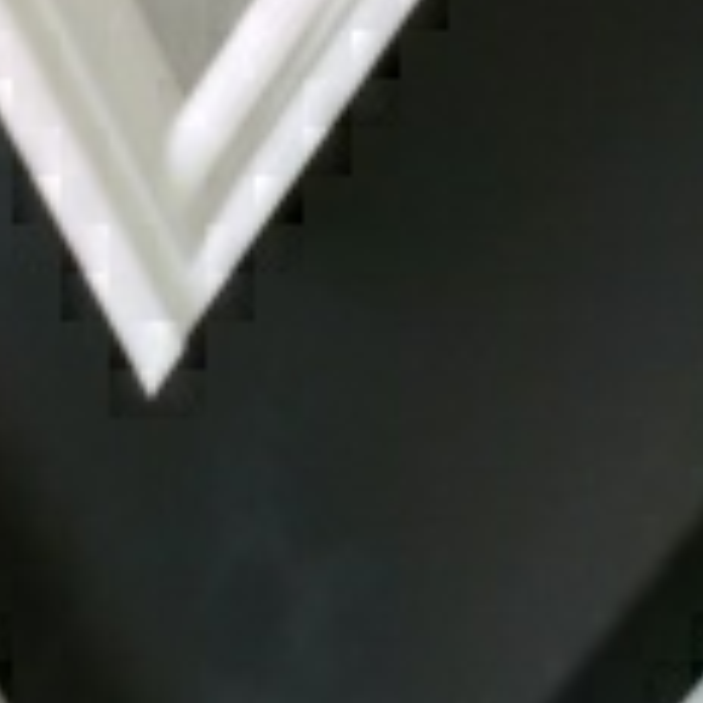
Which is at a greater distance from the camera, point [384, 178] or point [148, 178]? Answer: point [384, 178]
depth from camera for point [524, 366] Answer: 0.200 metres
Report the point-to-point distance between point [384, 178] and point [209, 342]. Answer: 0.040 metres
